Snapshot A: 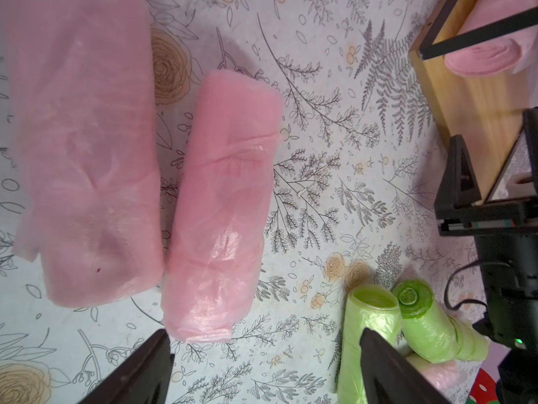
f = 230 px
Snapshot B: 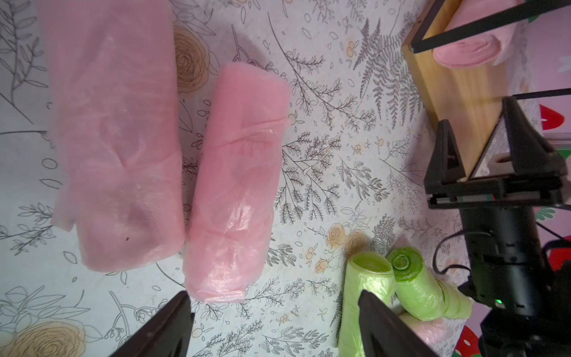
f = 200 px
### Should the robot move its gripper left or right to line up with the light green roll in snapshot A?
right

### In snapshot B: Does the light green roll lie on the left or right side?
right

